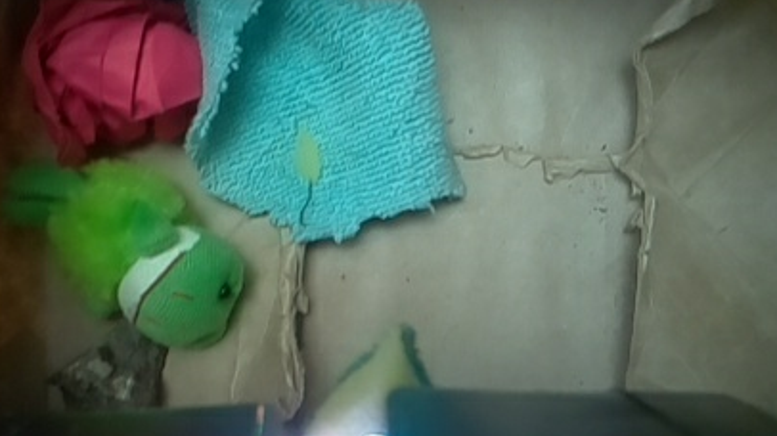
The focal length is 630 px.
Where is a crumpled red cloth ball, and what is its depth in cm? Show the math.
Position in the image: (111, 67)
Endpoints: (28, 85), (198, 45)
Size in the image = √((198 − 28)² + (85 − 45)²) = 175 px
Actual size ≈ 4.7 cm
Distance from the camera = focal length × actual size ÷ size in the image = 630 × 4.7 ÷ 175 = 16.9 cm
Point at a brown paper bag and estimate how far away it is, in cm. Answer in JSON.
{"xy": [722, 239], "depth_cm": 18.3}
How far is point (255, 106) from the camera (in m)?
0.187
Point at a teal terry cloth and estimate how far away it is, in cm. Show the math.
Position in the image: (330, 104)
Endpoints: (201, 98), (440, 95)
Size in the image = √((440 − 201)² + (98 − 95)²) = 239 px
Actual size ≈ 6.6 cm
Distance from the camera = focal length × actual size ÷ size in the image = 630 × 6.6 ÷ 239 = 17.4 cm
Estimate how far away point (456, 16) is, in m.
0.198
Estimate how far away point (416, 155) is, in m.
0.178
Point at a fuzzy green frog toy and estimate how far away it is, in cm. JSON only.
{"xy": [152, 272], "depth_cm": 17.0}
